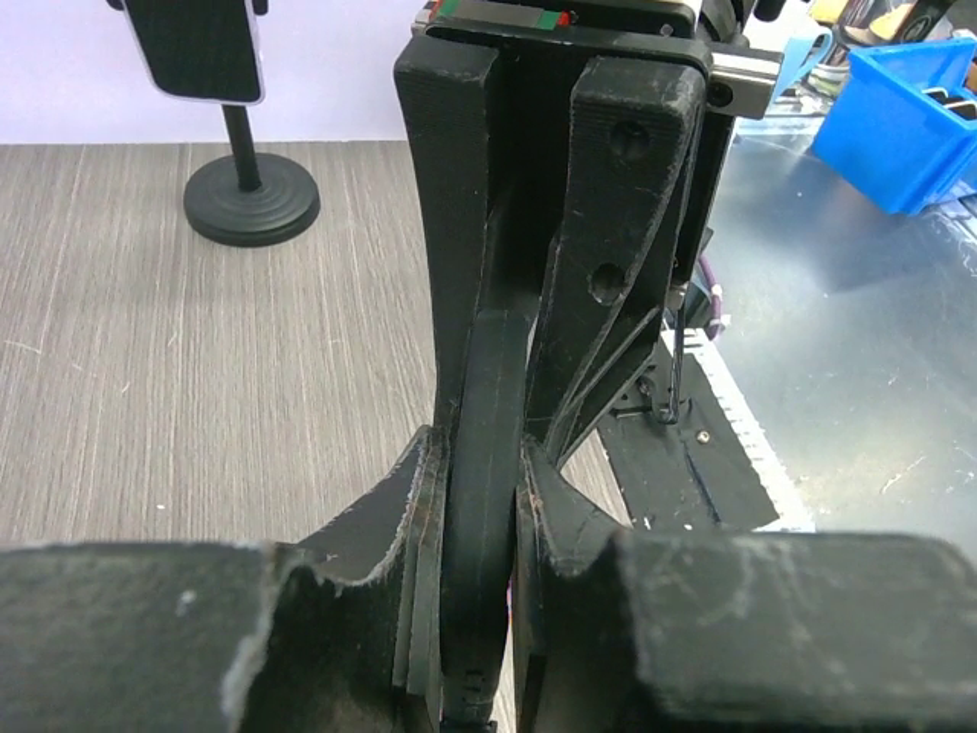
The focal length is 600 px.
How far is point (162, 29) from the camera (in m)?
0.370
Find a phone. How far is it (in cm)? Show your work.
Pixel: (199, 45)
Opposite edges: (141, 52), (257, 52)
Size in pixels = 257 - 141 = 116 px
Actual size ≈ 7.4 cm
Depth = focal length × actual size / size in pixels = 600 × 7.4 / 116 = 38.3 cm
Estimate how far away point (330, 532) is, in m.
0.083
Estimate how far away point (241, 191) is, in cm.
50.7
